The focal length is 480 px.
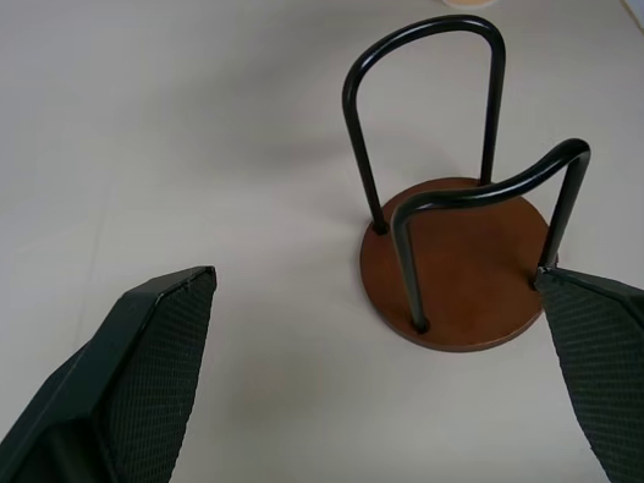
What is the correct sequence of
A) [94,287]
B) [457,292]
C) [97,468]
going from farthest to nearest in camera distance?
1. [94,287]
2. [457,292]
3. [97,468]

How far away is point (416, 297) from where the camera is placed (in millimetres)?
198

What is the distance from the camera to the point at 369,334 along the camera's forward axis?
243mm

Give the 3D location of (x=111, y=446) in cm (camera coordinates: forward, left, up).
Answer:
(6.1, 2.7, -2.6)

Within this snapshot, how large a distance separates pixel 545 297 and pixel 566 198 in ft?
0.25

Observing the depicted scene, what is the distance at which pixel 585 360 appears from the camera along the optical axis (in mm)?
85

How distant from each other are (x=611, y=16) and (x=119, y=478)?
0.39m

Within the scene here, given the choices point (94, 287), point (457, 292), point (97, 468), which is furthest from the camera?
point (94, 287)

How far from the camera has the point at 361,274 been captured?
0.25m

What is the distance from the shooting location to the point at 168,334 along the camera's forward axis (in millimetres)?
77

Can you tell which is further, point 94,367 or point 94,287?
point 94,287

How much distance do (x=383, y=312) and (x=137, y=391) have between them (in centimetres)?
18.3

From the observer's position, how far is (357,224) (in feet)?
0.91

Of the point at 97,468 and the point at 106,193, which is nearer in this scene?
the point at 97,468

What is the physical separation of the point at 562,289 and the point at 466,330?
0.14 meters

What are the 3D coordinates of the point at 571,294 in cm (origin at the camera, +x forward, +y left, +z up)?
(9.1, -4.7, -1.0)

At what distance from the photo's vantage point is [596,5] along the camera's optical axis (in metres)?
0.33

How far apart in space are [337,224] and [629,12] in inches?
9.76

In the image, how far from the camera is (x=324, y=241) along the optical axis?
276 millimetres

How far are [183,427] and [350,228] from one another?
0.660 ft

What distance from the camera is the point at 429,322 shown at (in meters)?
0.23

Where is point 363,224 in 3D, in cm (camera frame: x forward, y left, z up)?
(27.6, -2.4, 1.0)
